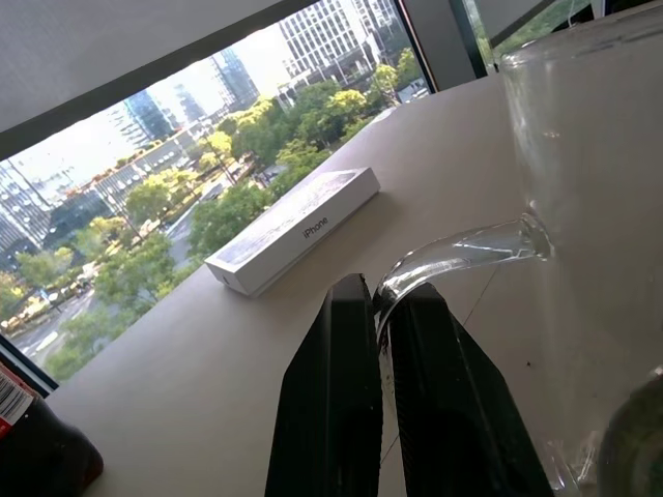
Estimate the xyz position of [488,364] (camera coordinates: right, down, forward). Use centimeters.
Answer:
(2.6, 2.0, 6.8)

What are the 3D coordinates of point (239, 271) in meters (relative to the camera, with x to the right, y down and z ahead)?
(-0.082, 0.022, 0.360)

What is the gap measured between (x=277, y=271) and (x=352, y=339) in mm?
303

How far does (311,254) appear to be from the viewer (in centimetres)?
37.0

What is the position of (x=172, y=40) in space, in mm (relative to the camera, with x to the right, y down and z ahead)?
(-228, -290, 578)

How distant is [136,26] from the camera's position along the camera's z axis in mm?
547

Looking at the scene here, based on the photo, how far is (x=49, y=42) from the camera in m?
0.49

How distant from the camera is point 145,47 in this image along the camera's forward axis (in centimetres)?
55.1

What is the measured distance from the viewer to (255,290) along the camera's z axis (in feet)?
1.19

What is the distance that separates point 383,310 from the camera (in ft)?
0.27

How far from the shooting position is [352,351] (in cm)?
6.8

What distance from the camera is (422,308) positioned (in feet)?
0.25

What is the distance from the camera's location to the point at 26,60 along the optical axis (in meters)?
0.47
